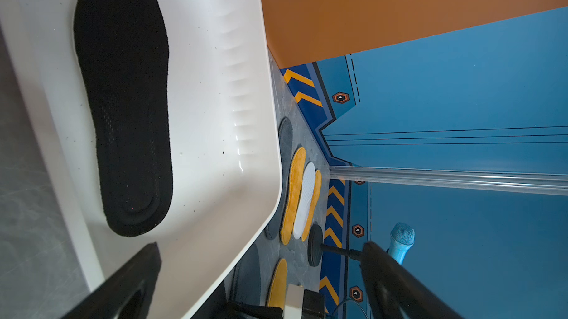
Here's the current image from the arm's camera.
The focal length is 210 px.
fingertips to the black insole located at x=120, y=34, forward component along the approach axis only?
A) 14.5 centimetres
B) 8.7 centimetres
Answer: A) 14.5 centimetres
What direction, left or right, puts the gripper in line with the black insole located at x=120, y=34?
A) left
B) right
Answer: A) left
